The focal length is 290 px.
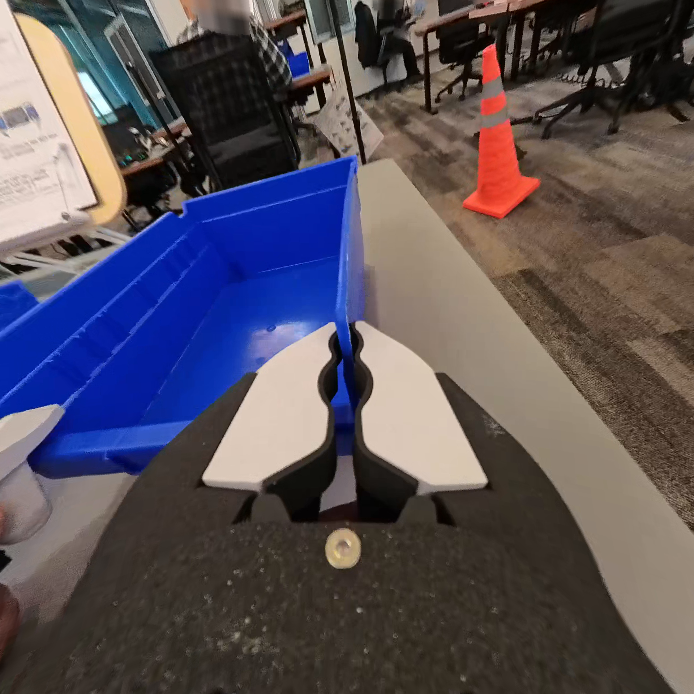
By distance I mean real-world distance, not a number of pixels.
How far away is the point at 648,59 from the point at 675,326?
7.605 feet

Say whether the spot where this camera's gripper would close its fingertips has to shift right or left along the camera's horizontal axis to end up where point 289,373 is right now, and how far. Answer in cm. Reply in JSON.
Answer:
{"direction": "left", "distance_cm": 1.8}

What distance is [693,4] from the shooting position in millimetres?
1797

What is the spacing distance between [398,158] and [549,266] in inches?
81.82

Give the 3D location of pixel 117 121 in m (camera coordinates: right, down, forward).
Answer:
(-1.916, -1.885, 2.432)

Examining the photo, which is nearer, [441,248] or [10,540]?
[10,540]

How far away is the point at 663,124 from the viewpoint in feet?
6.164

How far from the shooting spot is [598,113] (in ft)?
7.356

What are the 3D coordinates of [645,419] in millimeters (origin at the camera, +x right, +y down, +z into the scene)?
(828, 202, 808)

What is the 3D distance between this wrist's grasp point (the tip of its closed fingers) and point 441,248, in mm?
261

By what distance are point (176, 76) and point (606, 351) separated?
2.063 meters

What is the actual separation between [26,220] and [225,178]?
60.12 inches

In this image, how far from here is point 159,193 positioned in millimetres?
2562

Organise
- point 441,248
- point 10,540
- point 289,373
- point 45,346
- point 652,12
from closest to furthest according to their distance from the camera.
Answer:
1. point 289,373
2. point 10,540
3. point 45,346
4. point 441,248
5. point 652,12

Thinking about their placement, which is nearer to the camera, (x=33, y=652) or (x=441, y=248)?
(x=33, y=652)

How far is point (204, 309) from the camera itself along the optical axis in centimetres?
32.8

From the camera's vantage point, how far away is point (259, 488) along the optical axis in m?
0.062

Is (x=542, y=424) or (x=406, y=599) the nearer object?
(x=406, y=599)

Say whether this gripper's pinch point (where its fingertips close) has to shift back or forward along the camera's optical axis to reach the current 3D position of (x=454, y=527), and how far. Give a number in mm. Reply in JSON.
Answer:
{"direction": "back", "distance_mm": 92}

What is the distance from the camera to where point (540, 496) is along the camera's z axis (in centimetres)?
6.1

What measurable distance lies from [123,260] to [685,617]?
0.406 metres

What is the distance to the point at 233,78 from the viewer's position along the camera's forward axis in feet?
4.577

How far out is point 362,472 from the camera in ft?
0.242

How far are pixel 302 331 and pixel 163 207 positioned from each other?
11.241 feet

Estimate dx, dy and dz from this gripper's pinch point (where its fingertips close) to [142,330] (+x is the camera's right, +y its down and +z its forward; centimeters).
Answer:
(-17.4, -0.4, 10.6)

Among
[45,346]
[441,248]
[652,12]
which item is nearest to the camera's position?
[45,346]

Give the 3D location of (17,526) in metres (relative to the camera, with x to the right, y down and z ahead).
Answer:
(-0.176, 0.096, 0.156)
